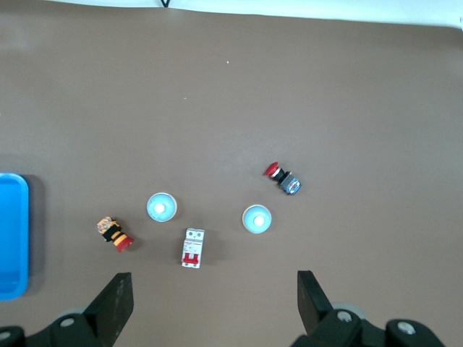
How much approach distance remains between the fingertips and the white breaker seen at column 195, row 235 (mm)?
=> about 409 mm
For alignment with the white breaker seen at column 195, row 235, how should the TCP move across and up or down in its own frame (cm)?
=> 6.3 cm to the left, then 11.5 cm down
